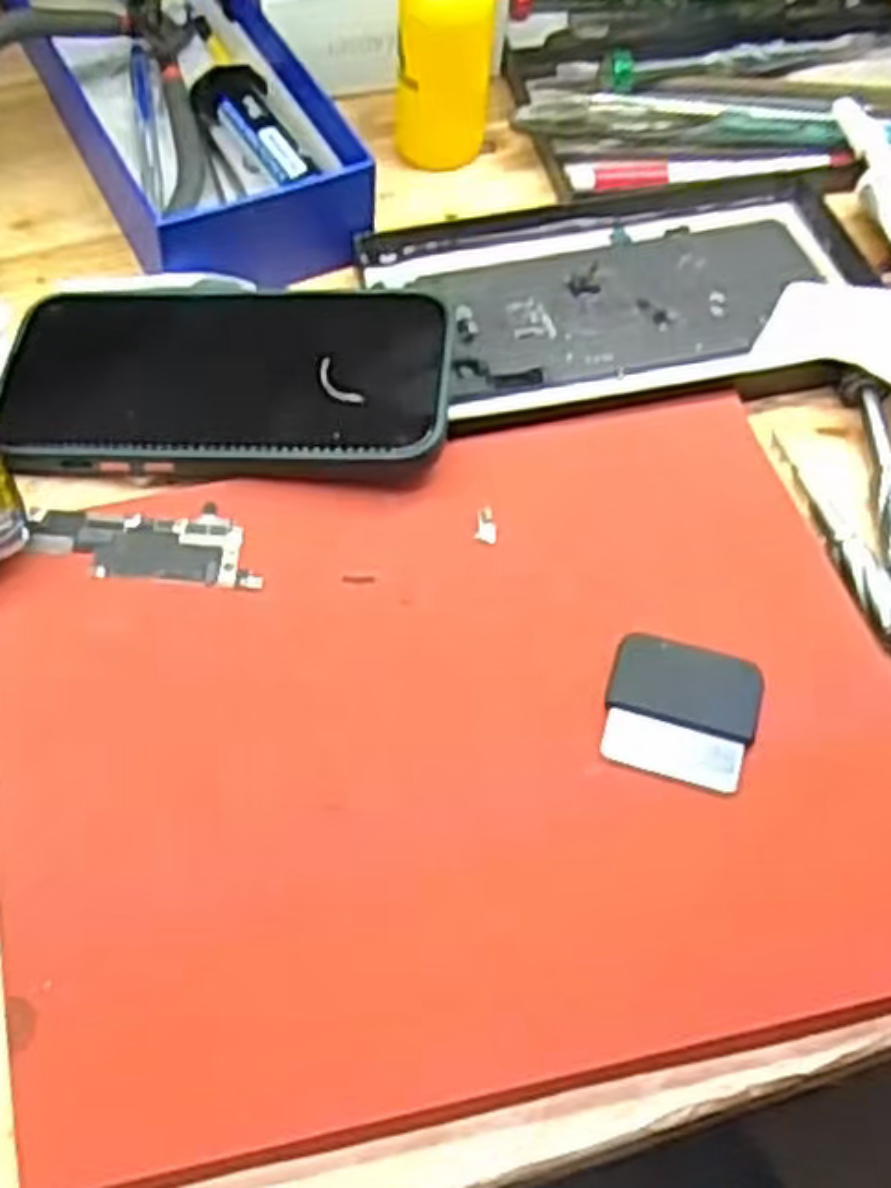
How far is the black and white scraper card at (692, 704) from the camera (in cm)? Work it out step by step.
Edges: (605, 692), (757, 734)
True size ~ 4.3 cm
Size in pixels = sqrt((757 - 605)**2 + (734 - 692)**2) = 158 px
Focal length ~ 1240 px
Distance from the camera = focal length * true size / size in pixels = 1240 * 4.3 / 158 = 33.7 cm
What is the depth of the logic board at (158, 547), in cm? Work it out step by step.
Edges: (27, 529), (242, 549)
True size ~ 6.5 cm
Size in pixels = sqrt((242 - 27)**2 + (549 - 529)**2) = 216 px
Distance from the camera = focal length * true size / size in pixels = 1240 * 6.5 / 216 = 37.3 cm
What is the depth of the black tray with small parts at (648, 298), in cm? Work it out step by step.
Edges: (360, 285), (833, 210)
True size ~ 17.2 cm
Size in pixels = sqrt((833 - 360)**2 + (285 - 210)**2) = 479 px
Distance from the camera = focal length * true size / size in pixels = 1240 * 17.2 / 479 = 44.5 cm
